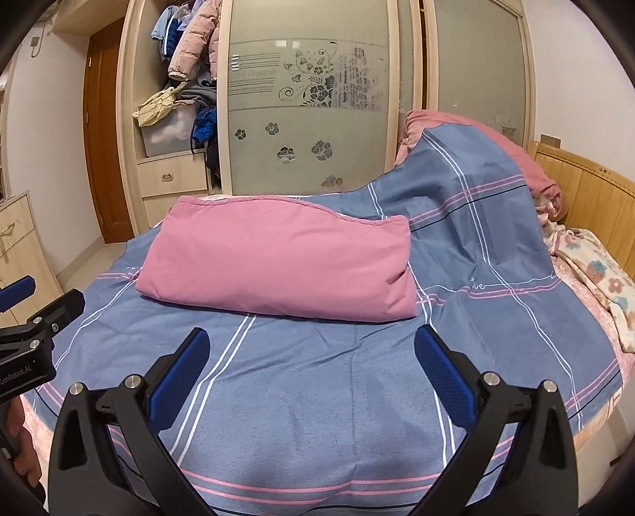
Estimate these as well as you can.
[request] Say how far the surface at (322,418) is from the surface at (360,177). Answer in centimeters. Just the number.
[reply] 106.8
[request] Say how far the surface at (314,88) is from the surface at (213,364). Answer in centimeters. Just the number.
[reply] 107.2
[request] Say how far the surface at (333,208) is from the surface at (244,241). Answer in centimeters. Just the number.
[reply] 47.3
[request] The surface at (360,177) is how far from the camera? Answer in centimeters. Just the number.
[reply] 111.7
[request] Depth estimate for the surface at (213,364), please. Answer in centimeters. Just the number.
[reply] 30.6
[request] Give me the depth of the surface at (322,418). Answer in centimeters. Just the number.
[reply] 24.7
